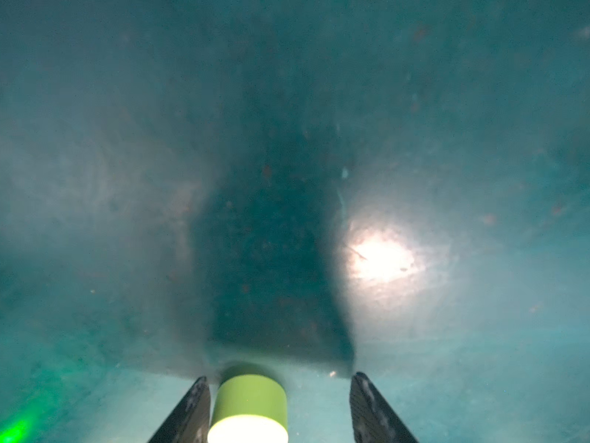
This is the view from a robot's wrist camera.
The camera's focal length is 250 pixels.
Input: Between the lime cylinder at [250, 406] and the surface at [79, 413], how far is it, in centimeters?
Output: 8 centimeters.
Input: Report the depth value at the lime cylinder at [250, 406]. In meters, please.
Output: 0.08 meters.
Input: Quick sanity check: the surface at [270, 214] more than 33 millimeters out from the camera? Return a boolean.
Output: True
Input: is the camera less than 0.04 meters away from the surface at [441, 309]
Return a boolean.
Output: False
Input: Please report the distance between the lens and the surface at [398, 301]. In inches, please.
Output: 3 inches.
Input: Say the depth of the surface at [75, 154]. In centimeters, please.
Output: 6 centimeters.
